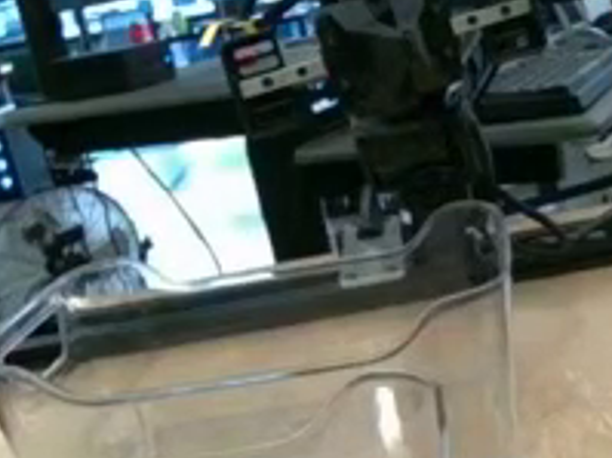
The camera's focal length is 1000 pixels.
> Which one is closer to the lens, pixel (59, 142) or pixel (256, 32), in this image? Use a full sentence.
Of pixel (256, 32) and pixel (59, 142), the one nearer the lens is pixel (256, 32).
> Tell me the distance from the viewpoint to pixel (121, 10). I need it in inches. Use a full sentence.
The distance from the camera to pixel (121, 10) is 52.8 inches.
> What's the distance to pixel (429, 81) from the camera position, in inches? Use a full sentence.
The depth of pixel (429, 81) is 22.4 inches.
> What's the camera depth reading for pixel (321, 78), in inches? Use a full sentence.
Measured from the camera, pixel (321, 78) is 23.2 inches away.
> At what distance from the camera does pixel (533, 259) appear, in inches? Use a full sentence.
The depth of pixel (533, 259) is 29.0 inches.
> What is the depth value of pixel (32, 229), in inches? Use a full sentence.
The picture puts pixel (32, 229) at a depth of 137.6 inches.
